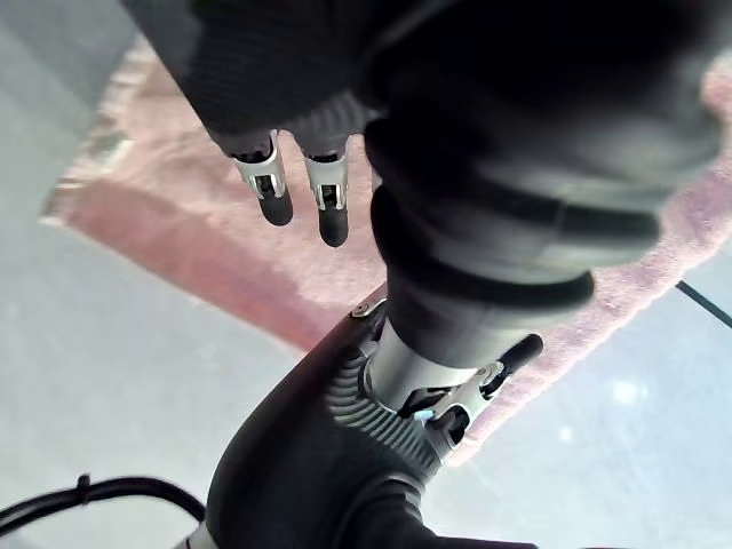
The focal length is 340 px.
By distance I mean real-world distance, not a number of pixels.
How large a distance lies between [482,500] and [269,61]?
1.560 ft

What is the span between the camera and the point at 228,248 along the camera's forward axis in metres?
0.334

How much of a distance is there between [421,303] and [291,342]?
1.006ft

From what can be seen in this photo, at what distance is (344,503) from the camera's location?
0.093 m

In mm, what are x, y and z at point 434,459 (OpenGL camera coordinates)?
(20, -60, -121)

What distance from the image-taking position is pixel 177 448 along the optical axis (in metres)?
0.466

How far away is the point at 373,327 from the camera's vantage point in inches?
5.42

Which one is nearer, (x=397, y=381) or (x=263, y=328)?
(x=397, y=381)

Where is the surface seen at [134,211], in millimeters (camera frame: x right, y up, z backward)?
(-237, 75, -333)

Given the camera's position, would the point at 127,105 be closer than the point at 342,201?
No

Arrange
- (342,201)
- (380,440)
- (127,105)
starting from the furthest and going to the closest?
1. (127,105)
2. (342,201)
3. (380,440)

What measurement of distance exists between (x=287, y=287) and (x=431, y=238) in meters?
0.292

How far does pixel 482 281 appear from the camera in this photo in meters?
0.072

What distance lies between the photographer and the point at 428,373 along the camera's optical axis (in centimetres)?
11.0

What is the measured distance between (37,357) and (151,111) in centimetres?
38.2

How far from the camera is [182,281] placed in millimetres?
358

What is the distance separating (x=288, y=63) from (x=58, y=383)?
0.591 m

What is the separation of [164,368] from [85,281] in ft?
0.423

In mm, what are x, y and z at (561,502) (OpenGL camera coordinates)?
(207, -243, -389)

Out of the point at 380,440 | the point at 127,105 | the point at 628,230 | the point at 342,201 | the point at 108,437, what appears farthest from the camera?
the point at 108,437

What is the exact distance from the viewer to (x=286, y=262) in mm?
330

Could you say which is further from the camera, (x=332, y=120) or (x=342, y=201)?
(x=342, y=201)

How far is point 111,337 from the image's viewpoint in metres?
0.407
